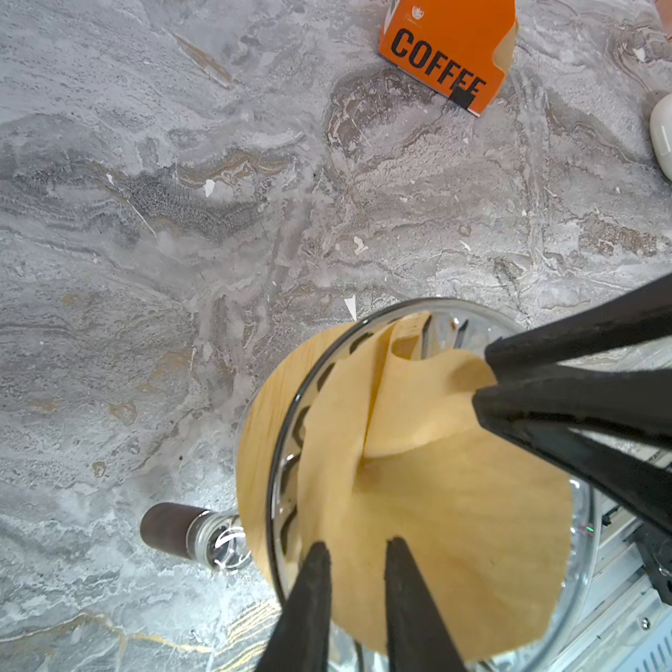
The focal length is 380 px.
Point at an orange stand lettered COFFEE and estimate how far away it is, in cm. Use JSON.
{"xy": [447, 52], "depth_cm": 32.0}
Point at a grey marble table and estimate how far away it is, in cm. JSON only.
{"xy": [63, 292], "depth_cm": 23.7}
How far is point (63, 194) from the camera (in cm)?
24.4
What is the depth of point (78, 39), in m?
0.259
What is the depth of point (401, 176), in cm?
33.0
